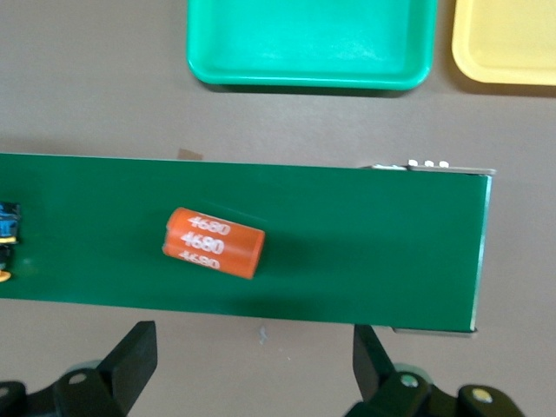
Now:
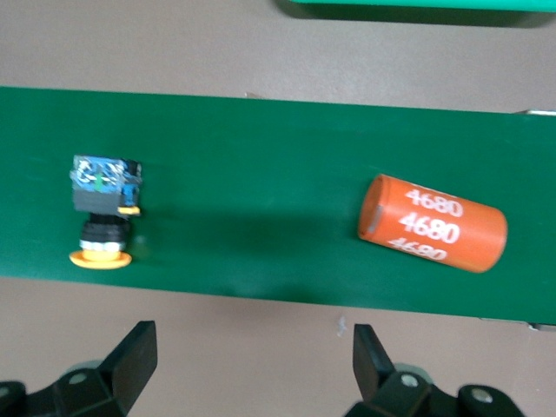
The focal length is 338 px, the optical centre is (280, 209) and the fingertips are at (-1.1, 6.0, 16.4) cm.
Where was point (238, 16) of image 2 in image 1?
[170, 91]
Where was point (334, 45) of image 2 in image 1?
[244, 111]
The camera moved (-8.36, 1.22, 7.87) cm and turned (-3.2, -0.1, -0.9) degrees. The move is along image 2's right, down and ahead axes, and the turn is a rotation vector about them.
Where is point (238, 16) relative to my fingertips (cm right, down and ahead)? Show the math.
In image 1: (170, 91)
Lens distortion: small
Corrected for the turn = (170, 91) rotated by (3.2, 0.1, 0.9) degrees = (170, 68)
Shift in x = 170 - 238 = -68 px
Pixels from centre = 170 - 280 = -110 px
Depth = (focal length × move right - pixels from centre × move ahead) / shift = (338 × (-8.36) - (-110) × 7.87) / (-68) = (-2825.68 - (-865.7)) / (-68) = -1959.98 / (-68) = 28.8 cm
Right of the camera ≈ -3.6 cm
Down from the camera ≈ -16.7 cm
Offset = (right, down, depth) - fingertips = (-3.6, -16.7, 28.8) - (-1.1, 6.0, 16.4) = (-2.5, -22.7, 12.4) cm
If I closed now, would that point be between the fingertips? no
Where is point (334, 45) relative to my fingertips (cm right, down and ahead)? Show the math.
In image 1: (244, 111)
Lens distortion: small
Corrected for the turn = (244, 111) rotated by (3.2, 0.1, 0.9) degrees = (246, 90)
Shift in x = 246 - 334 = -88 px
Pixels from centre = 246 - 280 = -34 px
Depth = (focal length × move right - pixels from centre × move ahead) / shift = (338 × (-8.36) - (-34) × 7.87) / (-88) = (-2825.68 - (-267.58)) / (-88) = -2558.1 / (-88) = 29.1 cm
Right of the camera ≈ 4.7 cm
Down from the camera ≈ -14.3 cm
Offset = (right, down, depth) - fingertips = (4.7, -14.3, 29.1) - (-1.1, 6.0, 16.4) = (5.8, -20.3, 12.7) cm
If I closed now, would that point be between the fingertips? no
